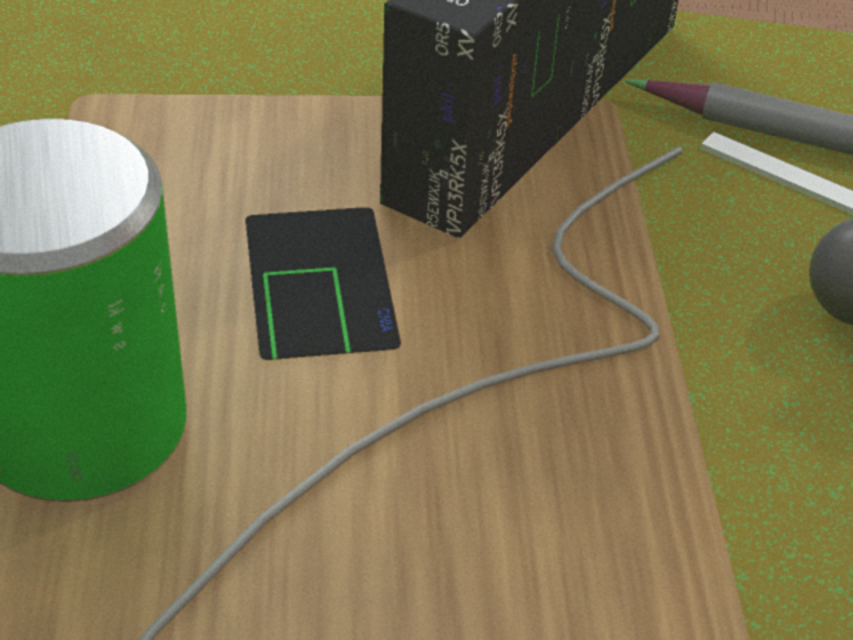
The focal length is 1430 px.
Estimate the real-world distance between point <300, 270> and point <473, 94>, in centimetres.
9.9
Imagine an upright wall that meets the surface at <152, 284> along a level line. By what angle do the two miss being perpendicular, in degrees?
90
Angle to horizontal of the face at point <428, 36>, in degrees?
90
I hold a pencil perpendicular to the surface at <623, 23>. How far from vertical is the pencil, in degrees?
90
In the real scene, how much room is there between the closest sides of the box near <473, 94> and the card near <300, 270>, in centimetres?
0.5
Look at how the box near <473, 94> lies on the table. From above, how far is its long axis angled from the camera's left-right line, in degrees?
57
